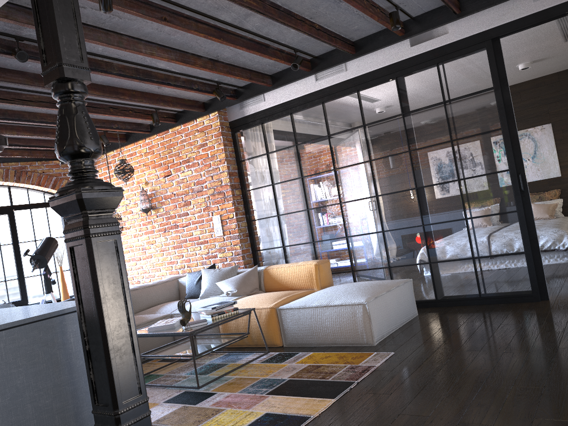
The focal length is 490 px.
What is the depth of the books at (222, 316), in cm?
398.6
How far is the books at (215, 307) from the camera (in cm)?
399.0
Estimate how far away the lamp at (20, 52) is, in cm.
356.2
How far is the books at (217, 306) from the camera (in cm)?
399.1
